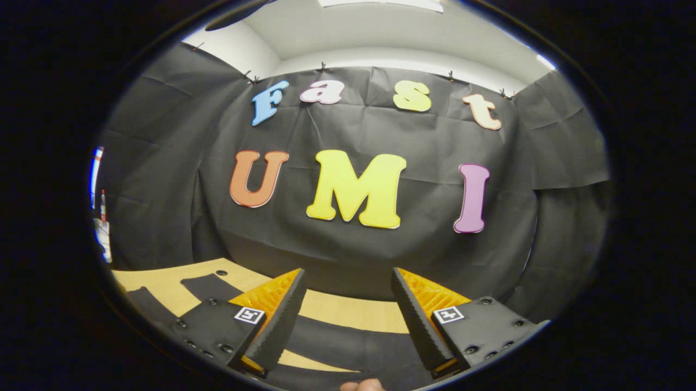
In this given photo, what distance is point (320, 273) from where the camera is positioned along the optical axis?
63.7 centimetres

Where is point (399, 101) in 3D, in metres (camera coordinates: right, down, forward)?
(0.263, -0.571, 0.734)

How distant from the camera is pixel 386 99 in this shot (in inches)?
29.02

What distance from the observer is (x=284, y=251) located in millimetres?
655

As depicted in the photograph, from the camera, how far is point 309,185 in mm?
684

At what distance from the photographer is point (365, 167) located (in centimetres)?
67.6

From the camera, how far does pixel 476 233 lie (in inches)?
23.00

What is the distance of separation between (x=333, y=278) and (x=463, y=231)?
57.1cm

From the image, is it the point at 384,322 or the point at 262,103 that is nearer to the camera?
the point at 384,322

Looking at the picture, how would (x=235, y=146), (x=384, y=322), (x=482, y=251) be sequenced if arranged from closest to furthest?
(x=384, y=322), (x=482, y=251), (x=235, y=146)

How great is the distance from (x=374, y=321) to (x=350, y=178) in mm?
608

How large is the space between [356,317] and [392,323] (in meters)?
0.125

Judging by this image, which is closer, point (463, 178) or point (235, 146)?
point (463, 178)

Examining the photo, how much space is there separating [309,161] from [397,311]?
2.540 feet

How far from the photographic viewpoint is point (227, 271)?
2.016 ft

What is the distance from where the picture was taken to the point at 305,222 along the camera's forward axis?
0.660 meters

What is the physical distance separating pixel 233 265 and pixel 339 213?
649mm

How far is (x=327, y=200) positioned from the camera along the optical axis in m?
0.666

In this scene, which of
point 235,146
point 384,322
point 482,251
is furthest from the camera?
point 235,146

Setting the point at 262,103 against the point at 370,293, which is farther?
the point at 262,103

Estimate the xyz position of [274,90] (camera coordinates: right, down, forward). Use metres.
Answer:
(-0.440, -0.741, 0.775)

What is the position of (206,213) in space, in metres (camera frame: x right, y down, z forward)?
(-0.681, 0.073, 0.630)

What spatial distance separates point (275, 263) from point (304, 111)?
2.674 ft
